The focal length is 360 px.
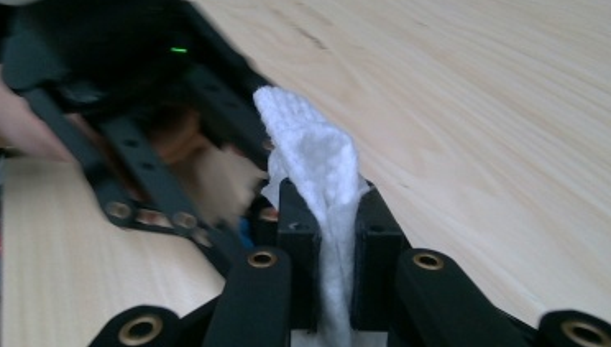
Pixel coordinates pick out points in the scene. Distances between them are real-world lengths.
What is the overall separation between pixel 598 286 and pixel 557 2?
24.6cm

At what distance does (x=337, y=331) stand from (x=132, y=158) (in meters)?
0.09

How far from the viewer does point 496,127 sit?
0.22 m

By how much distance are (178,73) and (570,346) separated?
13.8 cm

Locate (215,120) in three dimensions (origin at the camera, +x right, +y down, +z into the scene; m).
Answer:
(-0.038, -0.022, 0.148)

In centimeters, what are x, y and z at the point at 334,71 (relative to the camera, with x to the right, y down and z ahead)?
(2.2, -7.8, 27.7)

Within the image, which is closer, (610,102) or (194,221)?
(194,221)

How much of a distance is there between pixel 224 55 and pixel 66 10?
0.193 feet

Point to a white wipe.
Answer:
(311, 155)

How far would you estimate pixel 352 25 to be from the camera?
31.5 cm

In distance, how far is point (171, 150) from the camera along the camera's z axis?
0.601 ft

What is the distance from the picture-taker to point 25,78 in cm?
11.7

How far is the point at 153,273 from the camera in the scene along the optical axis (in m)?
0.19

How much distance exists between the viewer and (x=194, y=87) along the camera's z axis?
0.14m

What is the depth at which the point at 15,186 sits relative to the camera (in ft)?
0.78

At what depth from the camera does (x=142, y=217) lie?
0.12 meters

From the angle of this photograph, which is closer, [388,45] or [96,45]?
[96,45]

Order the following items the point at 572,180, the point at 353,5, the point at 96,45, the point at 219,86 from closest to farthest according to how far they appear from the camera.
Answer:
1. the point at 96,45
2. the point at 219,86
3. the point at 572,180
4. the point at 353,5
